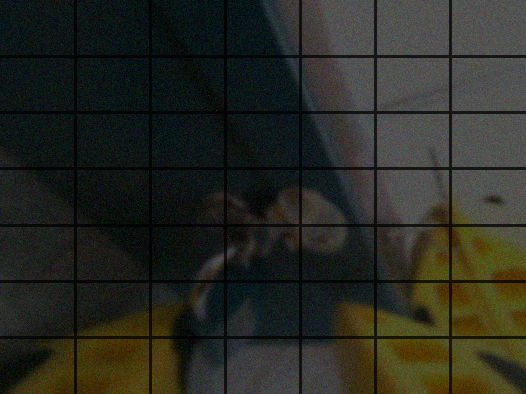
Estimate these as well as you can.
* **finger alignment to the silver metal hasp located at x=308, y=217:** Right 0.01 m, up 0.04 m.
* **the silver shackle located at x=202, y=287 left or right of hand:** Left.
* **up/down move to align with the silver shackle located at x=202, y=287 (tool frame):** Up 0.02 m.
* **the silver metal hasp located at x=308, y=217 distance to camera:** 0.07 m.
